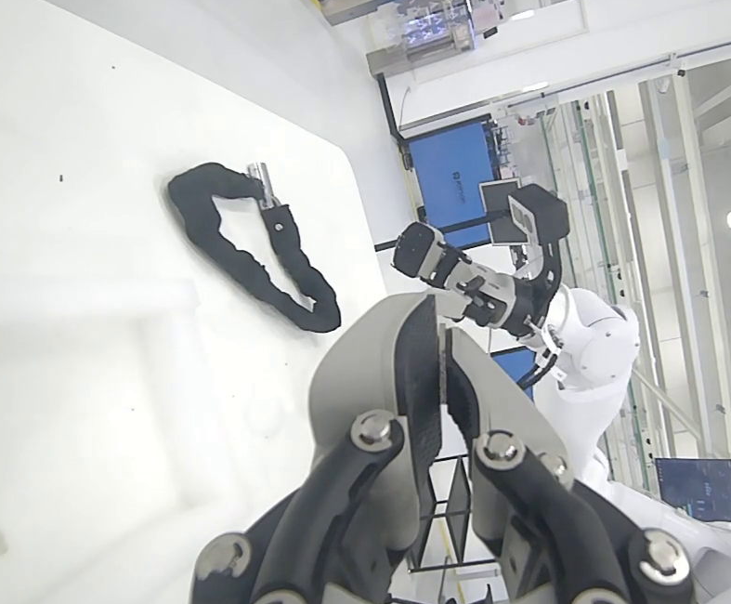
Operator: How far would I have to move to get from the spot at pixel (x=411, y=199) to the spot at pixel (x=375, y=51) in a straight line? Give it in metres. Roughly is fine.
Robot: 1.4
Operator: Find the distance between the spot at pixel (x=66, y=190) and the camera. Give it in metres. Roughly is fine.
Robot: 0.3
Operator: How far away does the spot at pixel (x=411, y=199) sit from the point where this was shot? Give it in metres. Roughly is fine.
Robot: 4.8
